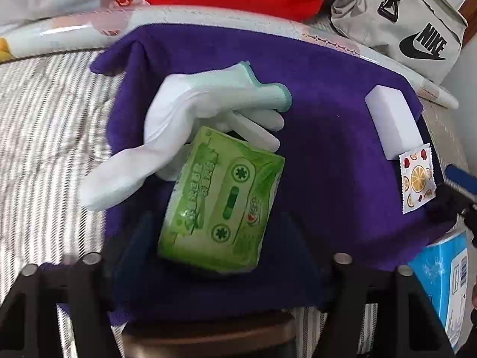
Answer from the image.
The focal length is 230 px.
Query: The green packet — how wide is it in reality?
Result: 0.053m.
